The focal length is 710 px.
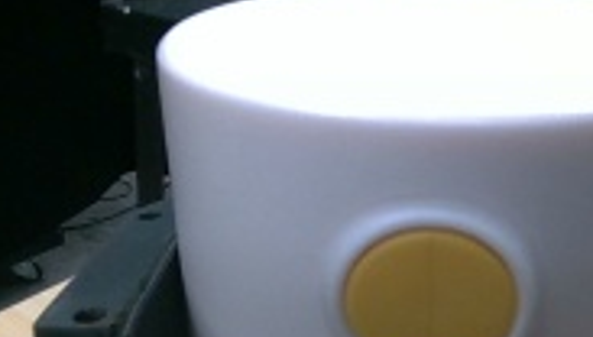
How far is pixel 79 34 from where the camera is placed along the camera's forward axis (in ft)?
4.91

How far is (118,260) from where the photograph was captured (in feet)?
0.27

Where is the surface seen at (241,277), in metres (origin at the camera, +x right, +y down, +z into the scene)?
(-0.005, 0.010, 0.067)

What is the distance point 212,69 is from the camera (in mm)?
64

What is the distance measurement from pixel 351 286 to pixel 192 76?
0.02 m

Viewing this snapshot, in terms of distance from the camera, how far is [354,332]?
2.44 inches

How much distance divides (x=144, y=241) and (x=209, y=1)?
20.0 centimetres

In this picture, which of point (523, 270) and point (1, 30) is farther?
point (1, 30)

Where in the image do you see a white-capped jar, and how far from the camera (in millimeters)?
(445, 296), 59 millimeters

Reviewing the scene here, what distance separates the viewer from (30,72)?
1437 mm

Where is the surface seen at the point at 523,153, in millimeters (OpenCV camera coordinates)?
(18, -1, 54)

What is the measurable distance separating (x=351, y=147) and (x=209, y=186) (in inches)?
0.65

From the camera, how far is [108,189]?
1.67 meters

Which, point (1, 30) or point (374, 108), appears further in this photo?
point (1, 30)

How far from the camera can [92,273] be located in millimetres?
80

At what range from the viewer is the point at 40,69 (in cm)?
145.0

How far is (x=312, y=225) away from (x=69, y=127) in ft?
5.11
